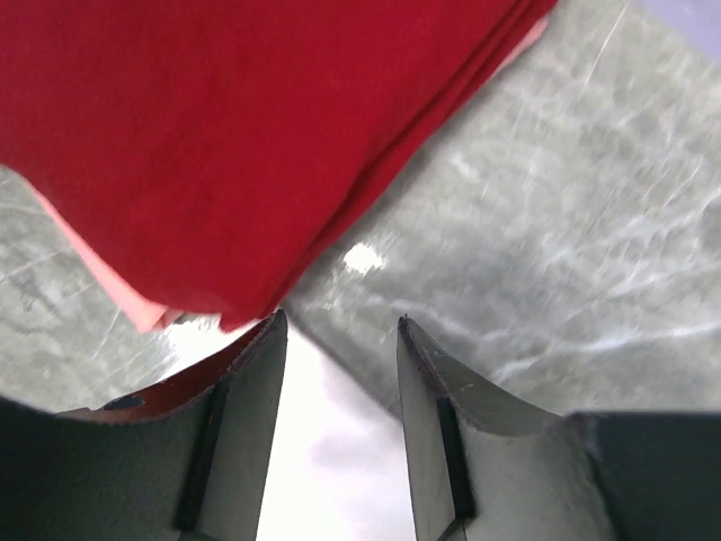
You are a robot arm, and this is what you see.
pixel (626, 355)/pixel (412, 384) farther from lens = pixel (626, 355)
pixel (582, 97) depth value = 18.7 centimetres
depth at pixel (212, 328) = 19.9 centimetres
lens-to-pixel (474, 214) distance = 19.0 centimetres
pixel (259, 225) vs pixel (355, 418) nearer = pixel (259, 225)
